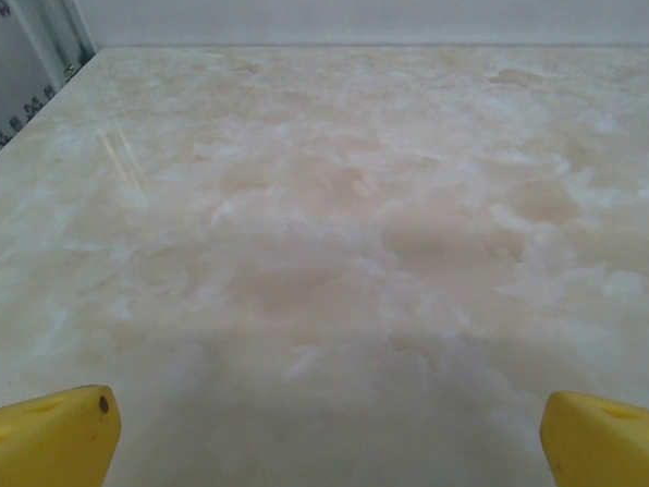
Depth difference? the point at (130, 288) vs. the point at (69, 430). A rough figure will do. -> 13 centimetres.
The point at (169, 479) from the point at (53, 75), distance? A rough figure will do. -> 44 centimetres.
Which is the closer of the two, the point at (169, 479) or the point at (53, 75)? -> The point at (169, 479).
